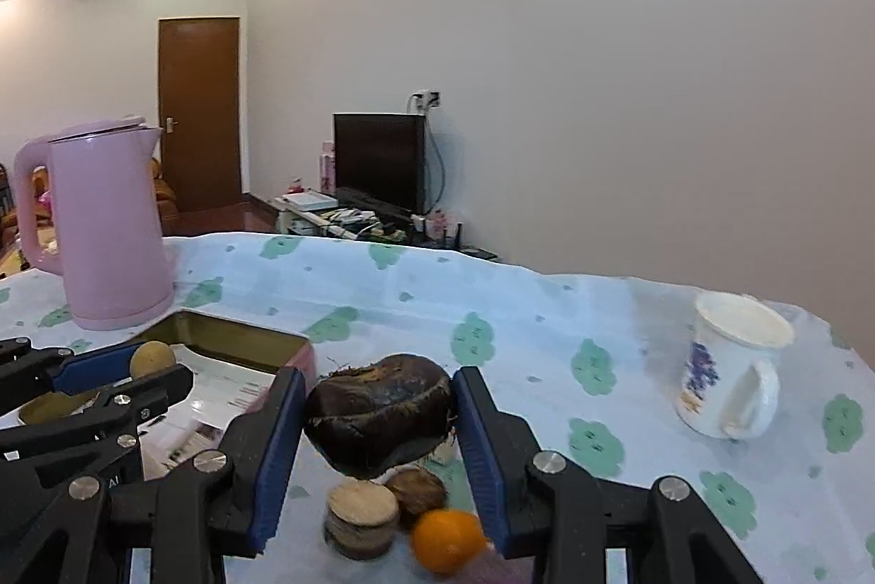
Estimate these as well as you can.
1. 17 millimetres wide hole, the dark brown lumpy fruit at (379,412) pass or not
no
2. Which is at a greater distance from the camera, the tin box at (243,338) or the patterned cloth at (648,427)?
the tin box
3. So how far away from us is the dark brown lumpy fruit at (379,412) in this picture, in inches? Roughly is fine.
4 inches
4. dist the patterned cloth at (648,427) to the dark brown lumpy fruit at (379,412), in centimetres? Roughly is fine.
30 centimetres
